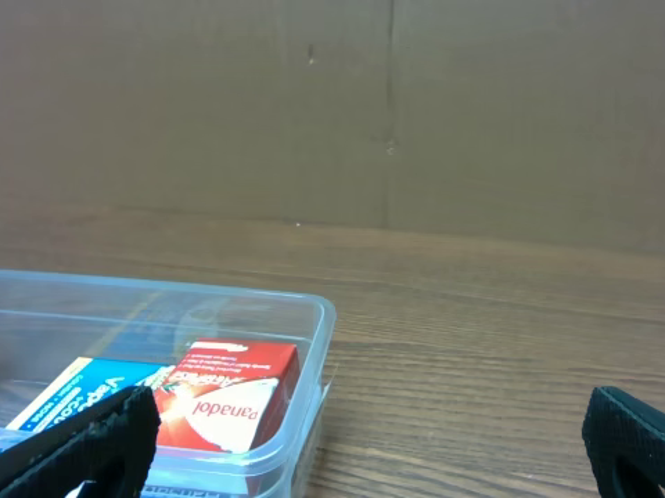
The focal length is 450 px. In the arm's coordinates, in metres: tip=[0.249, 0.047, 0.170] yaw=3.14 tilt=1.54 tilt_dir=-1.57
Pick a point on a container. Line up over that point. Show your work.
Container: at (40, 318)
Spot straight below the gripper: below the picture
Gap right in the picture: about -0.239 m
Gap up in the picture: about 0.200 m
Picture right, in the arm's axes = (cos(yaw), sin(yaw)) = (cos(3.14), sin(3.14)) = (-1.000, 0.002)
Picture up, in the arm's axes = (-sin(yaw), cos(yaw)) = (-0.002, -1.000)
Move = gap right * picture right + gap up * picture up = -0.239 * (-1.000, 0.002) + 0.200 * (-0.002, -1.000) = (0.239, -0.200) m
Goal = tip + move = (0.249, 0.047) + (0.239, -0.200) = (0.488, -0.153) m
Length of the move = sqrt(0.239^2 + (-0.200)^2) = 0.312 m
Lined up before moving (within 0.02 m)? 0.312 >= 0.02, so no
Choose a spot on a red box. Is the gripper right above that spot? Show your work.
Red box: at (225, 392)
Spot straight below the gripper: below the picture
Gap right in the picture: about -0.077 m
Gap up in the picture: about 0.119 m
Picture right, in the arm's axes = (cos(yaw), sin(yaw)) = (cos(3.14), sin(3.14)) = (-1.000, 0.002)
Picture up, in the arm's axes = (-sin(yaw), cos(yaw)) = (-0.002, -1.000)
Move = gap right * picture right + gap up * picture up = -0.077 * (-1.000, 0.002) + 0.119 * (-0.002, -1.000) = (0.077, -0.119) m
Goal = tip + move = (0.249, 0.047) + (0.077, -0.119) = (0.326, -0.072) m
Length of the move = sqrt(0.077^2 + (-0.119)^2) = 0.142 m
Lined up (within 0.02 m)? 0.142 >= 0.02, so no
